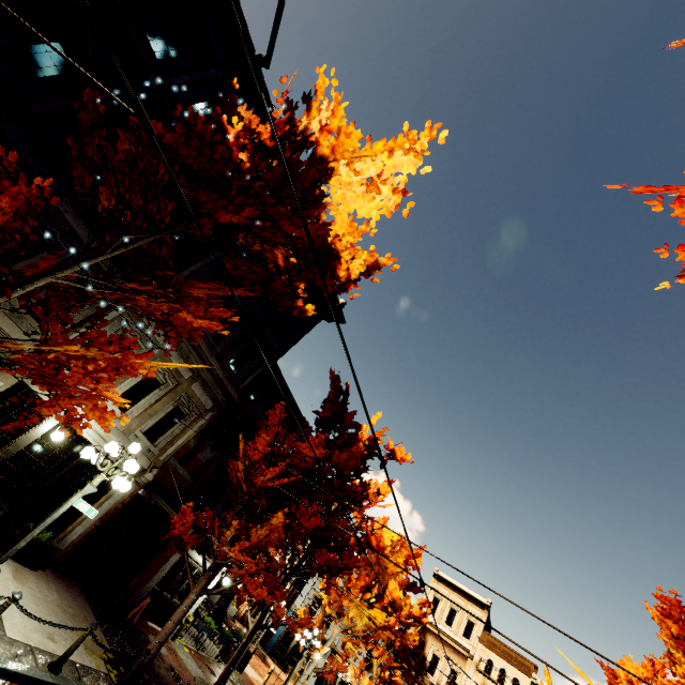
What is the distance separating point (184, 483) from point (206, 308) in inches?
381

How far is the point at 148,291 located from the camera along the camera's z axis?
725 cm

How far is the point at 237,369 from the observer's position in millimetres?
14078

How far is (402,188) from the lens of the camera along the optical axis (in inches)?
243

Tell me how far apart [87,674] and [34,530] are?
399 cm

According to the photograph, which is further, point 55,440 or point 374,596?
point 374,596

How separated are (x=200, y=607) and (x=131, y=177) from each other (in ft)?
71.0

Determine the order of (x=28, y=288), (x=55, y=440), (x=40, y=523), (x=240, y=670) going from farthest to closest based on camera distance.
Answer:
(x=240, y=670)
(x=55, y=440)
(x=40, y=523)
(x=28, y=288)

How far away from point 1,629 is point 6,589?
1622 millimetres

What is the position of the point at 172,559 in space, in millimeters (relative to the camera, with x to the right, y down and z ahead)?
(-6667, 8518, 13461)

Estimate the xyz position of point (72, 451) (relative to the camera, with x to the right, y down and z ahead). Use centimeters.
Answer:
(-794, 319, 1006)

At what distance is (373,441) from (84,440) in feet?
29.8

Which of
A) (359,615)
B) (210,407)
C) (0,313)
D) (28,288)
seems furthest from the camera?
(359,615)

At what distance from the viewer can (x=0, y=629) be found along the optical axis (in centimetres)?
657

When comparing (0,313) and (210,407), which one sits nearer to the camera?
(0,313)

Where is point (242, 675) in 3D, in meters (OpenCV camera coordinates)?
(-5.32, 17.72, 18.20)

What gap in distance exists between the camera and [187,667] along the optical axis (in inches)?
504

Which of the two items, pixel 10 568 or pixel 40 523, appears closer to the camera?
pixel 40 523

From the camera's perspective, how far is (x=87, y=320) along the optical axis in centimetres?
976

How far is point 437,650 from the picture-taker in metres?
29.5

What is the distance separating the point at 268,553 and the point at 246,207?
9.93m

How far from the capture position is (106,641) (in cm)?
948

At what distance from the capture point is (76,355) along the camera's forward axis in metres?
5.77
